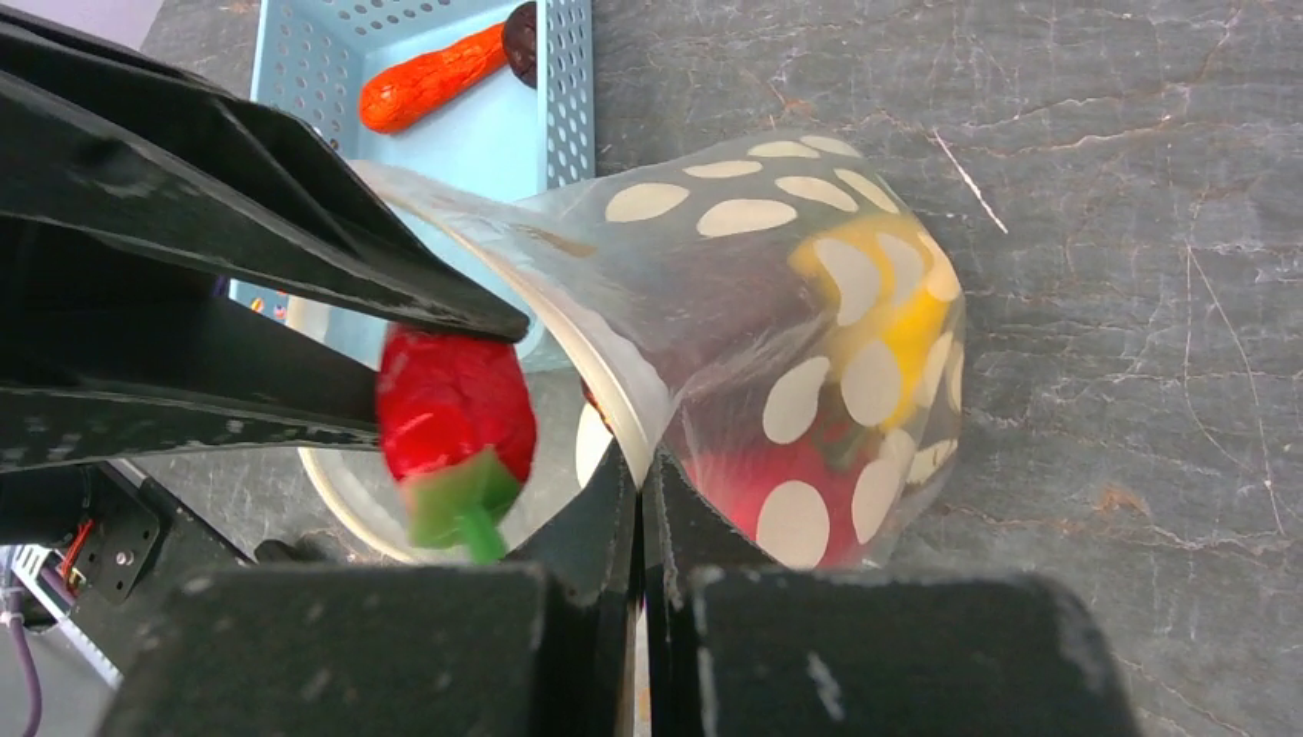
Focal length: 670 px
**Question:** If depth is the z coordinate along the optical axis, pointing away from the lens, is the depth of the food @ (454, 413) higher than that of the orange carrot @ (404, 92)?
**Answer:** no

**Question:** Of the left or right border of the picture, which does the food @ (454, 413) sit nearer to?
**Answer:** left

